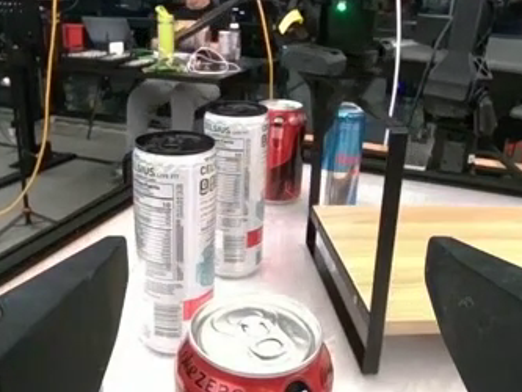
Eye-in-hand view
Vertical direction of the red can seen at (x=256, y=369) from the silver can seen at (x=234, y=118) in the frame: down
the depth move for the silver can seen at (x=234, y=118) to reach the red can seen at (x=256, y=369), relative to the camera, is closer
